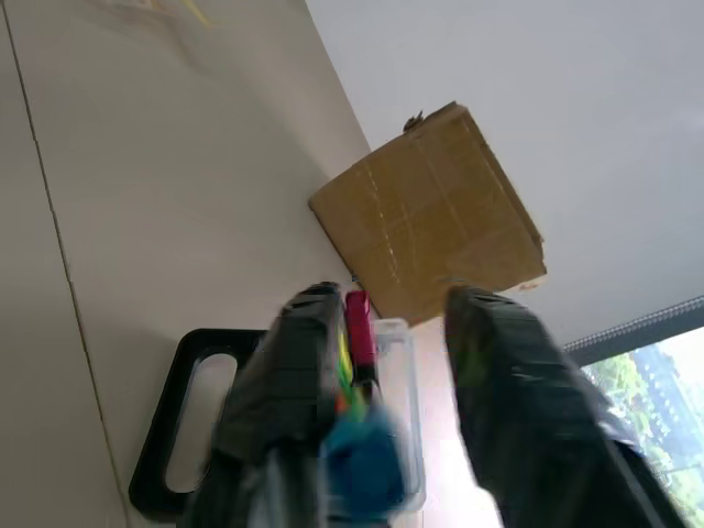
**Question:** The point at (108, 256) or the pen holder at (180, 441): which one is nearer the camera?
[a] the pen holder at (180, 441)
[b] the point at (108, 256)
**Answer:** [a] the pen holder at (180, 441)

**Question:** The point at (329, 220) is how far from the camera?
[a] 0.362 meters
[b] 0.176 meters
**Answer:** [a] 0.362 meters

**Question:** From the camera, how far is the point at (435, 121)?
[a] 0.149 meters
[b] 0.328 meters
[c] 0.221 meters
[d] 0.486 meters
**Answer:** [b] 0.328 meters

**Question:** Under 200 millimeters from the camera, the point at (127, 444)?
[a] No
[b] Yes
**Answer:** [b] Yes

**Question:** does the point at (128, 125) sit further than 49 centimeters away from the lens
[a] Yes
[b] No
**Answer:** [b] No

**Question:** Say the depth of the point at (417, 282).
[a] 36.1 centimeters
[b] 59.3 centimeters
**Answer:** [a] 36.1 centimeters

